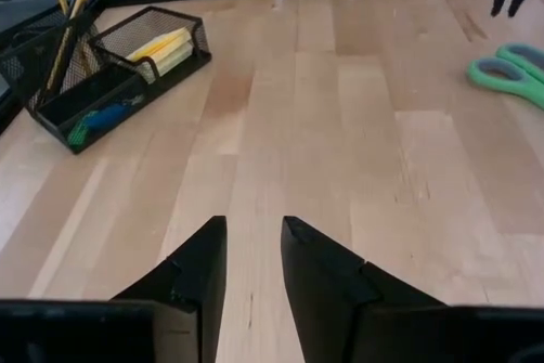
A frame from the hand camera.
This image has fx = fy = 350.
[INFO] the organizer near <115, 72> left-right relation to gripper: left
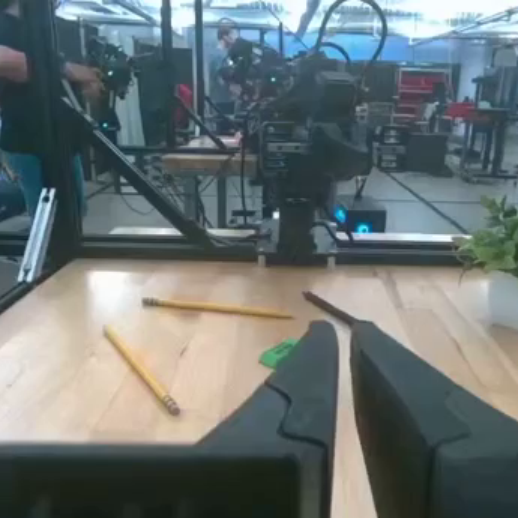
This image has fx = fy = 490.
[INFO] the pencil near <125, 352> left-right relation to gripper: left
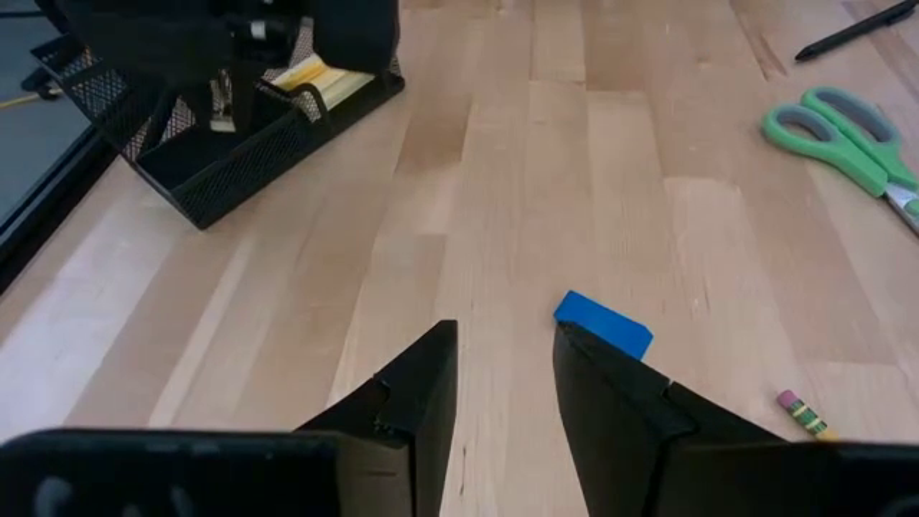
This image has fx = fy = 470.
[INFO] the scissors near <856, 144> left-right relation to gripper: right
